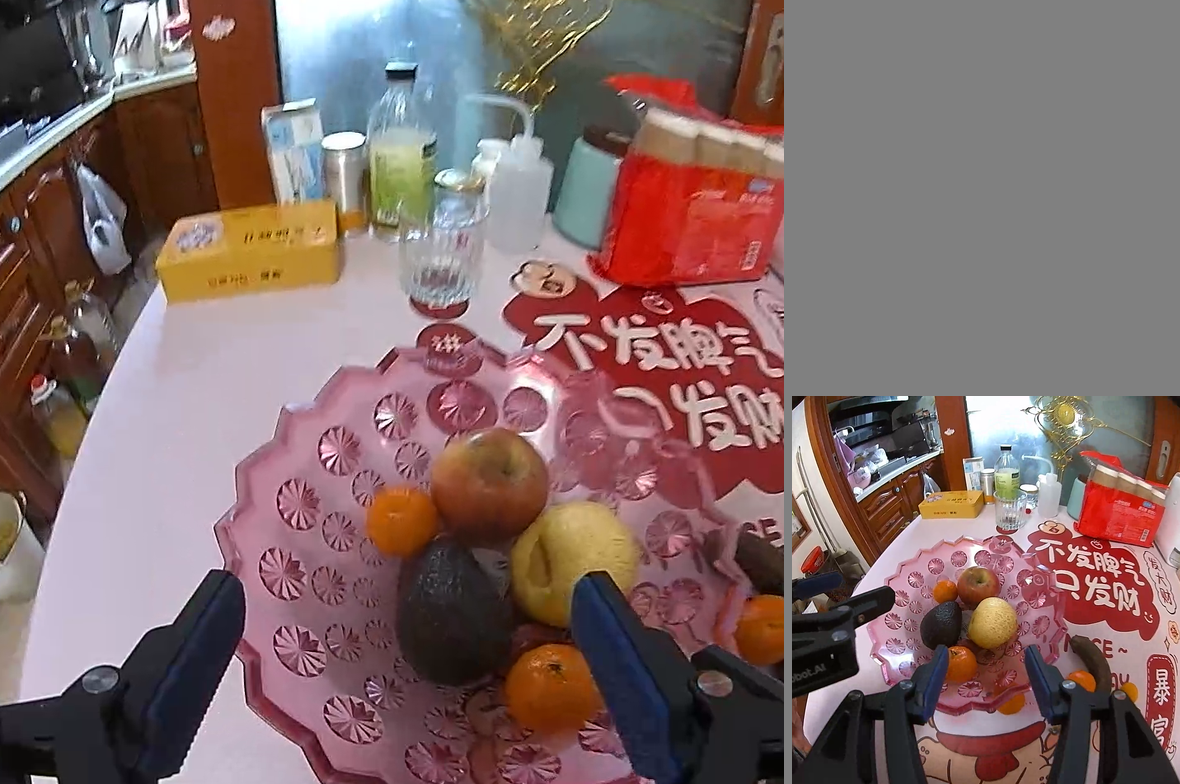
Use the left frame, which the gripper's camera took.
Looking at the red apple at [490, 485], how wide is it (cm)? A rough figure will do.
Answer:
7 centimetres or so.
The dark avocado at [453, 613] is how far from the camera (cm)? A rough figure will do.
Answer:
About 23 centimetres.
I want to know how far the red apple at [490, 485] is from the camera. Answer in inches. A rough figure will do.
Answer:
11 inches.
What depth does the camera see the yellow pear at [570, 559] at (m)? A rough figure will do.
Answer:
About 0.23 metres.
